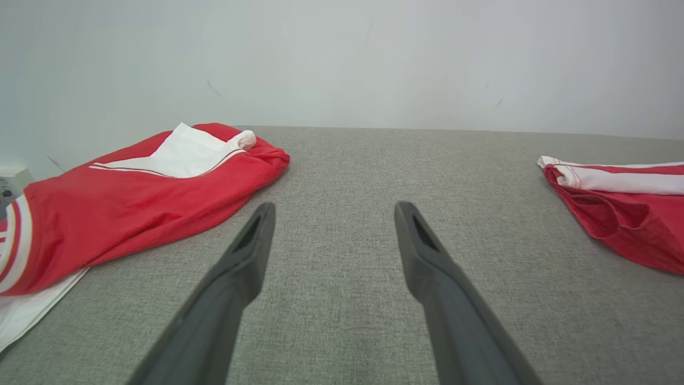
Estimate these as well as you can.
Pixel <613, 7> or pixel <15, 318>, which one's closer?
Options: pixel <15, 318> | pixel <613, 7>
pixel <15, 318>
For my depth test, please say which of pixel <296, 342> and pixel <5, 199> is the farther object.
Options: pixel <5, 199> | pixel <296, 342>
pixel <5, 199>
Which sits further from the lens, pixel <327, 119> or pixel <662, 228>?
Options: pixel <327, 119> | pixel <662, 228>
pixel <327, 119>
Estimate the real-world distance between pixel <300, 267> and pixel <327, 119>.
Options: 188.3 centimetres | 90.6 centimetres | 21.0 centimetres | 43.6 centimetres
43.6 centimetres
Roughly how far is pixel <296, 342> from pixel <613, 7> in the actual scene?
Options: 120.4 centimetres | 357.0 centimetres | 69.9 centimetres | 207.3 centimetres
69.9 centimetres
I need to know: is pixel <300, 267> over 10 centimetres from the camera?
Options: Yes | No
Yes
